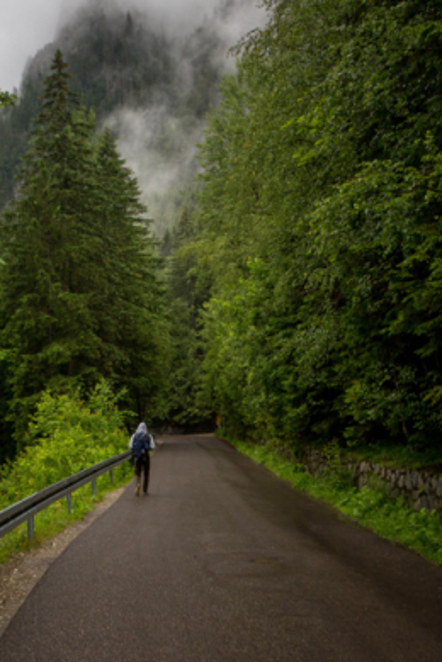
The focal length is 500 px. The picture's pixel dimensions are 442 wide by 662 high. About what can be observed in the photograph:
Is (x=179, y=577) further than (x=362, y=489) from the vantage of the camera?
No

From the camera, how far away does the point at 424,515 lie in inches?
326

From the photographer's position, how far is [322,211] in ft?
23.8

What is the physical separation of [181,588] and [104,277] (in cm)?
2209

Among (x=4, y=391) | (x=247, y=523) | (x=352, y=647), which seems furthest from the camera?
(x=4, y=391)

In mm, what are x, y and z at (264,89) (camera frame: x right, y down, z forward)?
(995, -5834, 13139)

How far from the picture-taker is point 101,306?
2622cm

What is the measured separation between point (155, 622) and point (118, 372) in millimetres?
25111

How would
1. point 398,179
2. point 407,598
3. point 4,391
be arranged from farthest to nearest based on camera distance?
point 4,391
point 398,179
point 407,598

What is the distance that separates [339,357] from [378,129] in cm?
596

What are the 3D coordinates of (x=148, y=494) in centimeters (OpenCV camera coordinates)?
(-192, 435, 1258)

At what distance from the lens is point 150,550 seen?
6.93 m

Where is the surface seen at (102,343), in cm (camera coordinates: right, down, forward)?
(-584, 68, 2406)

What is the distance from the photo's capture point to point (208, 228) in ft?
95.9

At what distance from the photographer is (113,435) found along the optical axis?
62.8 ft

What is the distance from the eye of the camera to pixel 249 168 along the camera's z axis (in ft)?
45.4

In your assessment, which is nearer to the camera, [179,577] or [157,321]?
[179,577]

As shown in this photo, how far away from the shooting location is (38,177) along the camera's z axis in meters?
24.1

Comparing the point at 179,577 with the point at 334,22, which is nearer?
the point at 179,577

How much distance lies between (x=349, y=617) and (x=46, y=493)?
226 inches

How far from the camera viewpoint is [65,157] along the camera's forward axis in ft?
82.7

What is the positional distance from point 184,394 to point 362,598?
169 ft

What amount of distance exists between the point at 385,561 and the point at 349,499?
4221 mm
